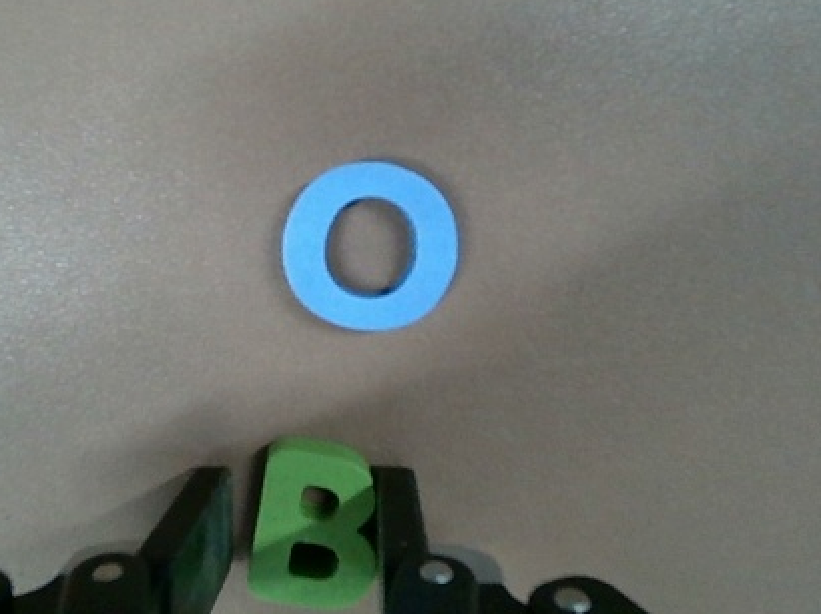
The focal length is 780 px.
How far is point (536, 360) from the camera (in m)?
0.16
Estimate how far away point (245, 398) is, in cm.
15.6
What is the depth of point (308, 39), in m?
0.15
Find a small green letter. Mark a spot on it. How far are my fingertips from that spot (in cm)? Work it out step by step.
Where the fingertips would meet: at (300, 533), depth ≈ 16.4 cm
Small green letter: at (314, 560), depth ≈ 15.3 cm
Ahead = object depth − fingertip depth = 15.3 − 16.4 = -1.1 cm
Right of the fingertips ≈ 0.3 cm
Down from the fingertips ≈ 0.1 cm
Straight-line distance = √(ahead² + right² + down²) = √((-1.1)² + 0.3² + 0.1²) = 1.1 cm
